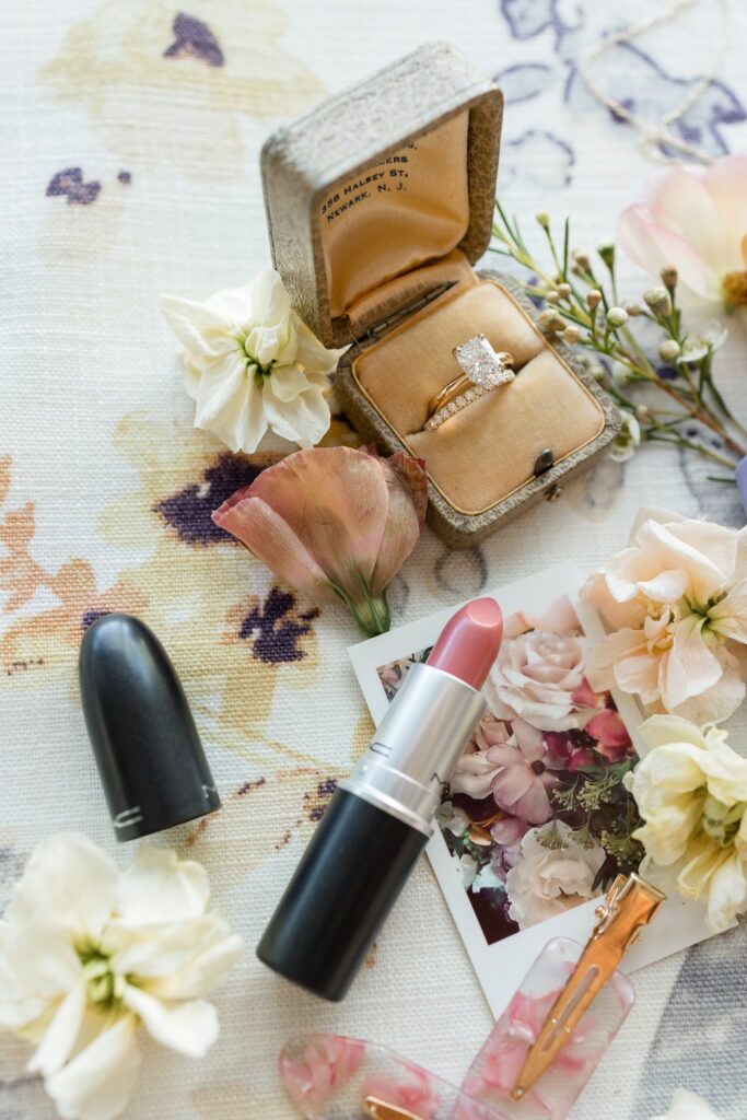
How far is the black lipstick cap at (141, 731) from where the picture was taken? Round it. 0.27 m
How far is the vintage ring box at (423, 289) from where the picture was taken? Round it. 0.30 m
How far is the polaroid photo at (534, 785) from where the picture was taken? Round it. 0.29 m
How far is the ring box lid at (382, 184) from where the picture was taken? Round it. 0.28 m
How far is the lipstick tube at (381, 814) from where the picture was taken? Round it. 0.26 m
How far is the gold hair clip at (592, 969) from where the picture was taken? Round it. 0.28 m
